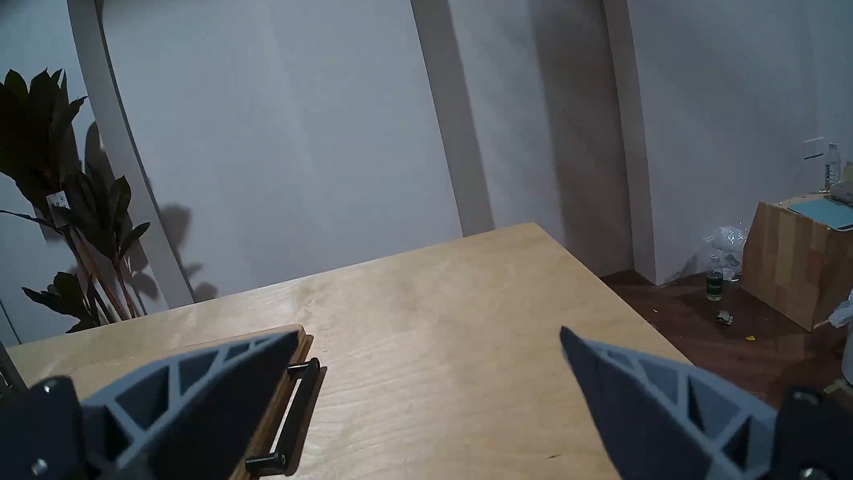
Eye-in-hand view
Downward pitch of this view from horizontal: 19°
